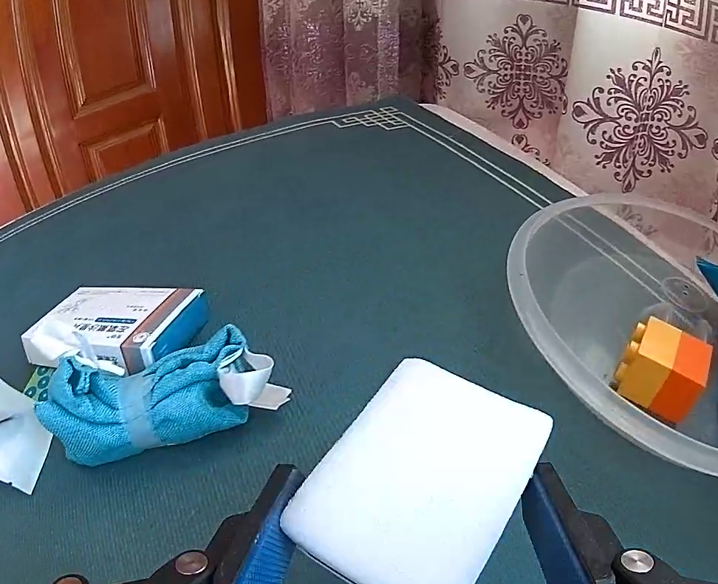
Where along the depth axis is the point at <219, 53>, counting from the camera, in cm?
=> roughly 85.3 cm
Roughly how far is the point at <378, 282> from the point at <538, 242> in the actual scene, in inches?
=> roughly 3.9 in
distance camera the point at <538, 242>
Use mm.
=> roughly 254 mm
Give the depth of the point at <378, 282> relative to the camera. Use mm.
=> roughly 276 mm
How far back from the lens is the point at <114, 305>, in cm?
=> roughly 23.6 cm
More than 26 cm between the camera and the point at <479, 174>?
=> yes
